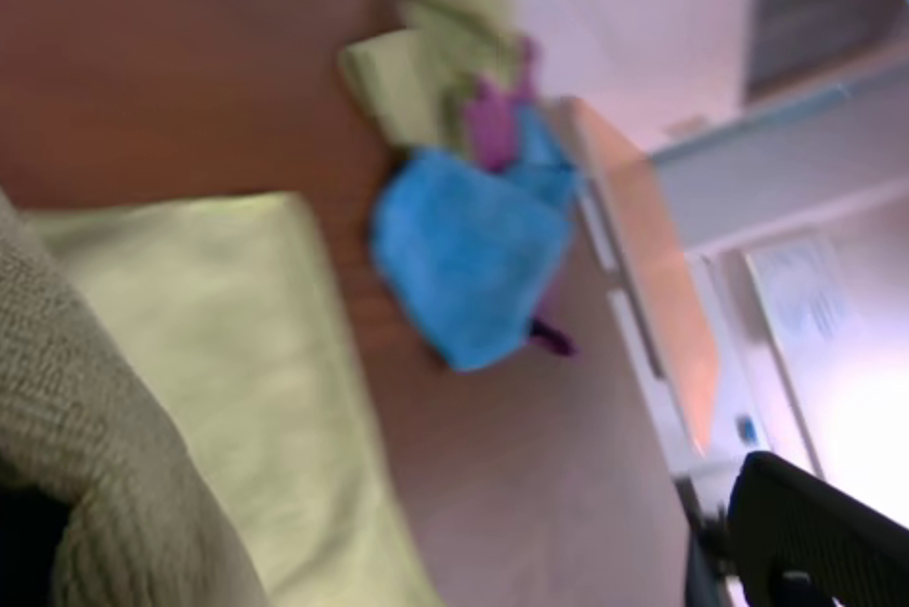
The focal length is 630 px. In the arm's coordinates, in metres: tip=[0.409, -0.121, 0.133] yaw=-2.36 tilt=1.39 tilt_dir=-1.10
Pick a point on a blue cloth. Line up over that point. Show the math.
Blue cloth: pixel (468, 224)
Going straight down, the gripper lands: left of the image
Error right in the image ≈ 0.203 m
Error up in the image ≈ 0.296 m
Image right, in the arm's axes = (cos(yaw), sin(yaw)) = (cos(-2.36), sin(-2.36)) = (-0.710, -0.704)
Image up, in the arm's axes = (-sin(yaw), cos(yaw)) = (0.704, -0.710)
Move = error right × image right + error up × image up = 0.203 × (-0.710, -0.704) + 0.296 × (0.704, -0.710) = (0.064, -0.353) m
New position = tip + move = (0.409, -0.121) + (0.064, -0.353) = (0.473, -0.474) m
Length of the move = √(0.064² + (-0.353)²) = 0.359 m
Lined up already (within 0.02 m)? 0.359 ≥ 0.02, so no
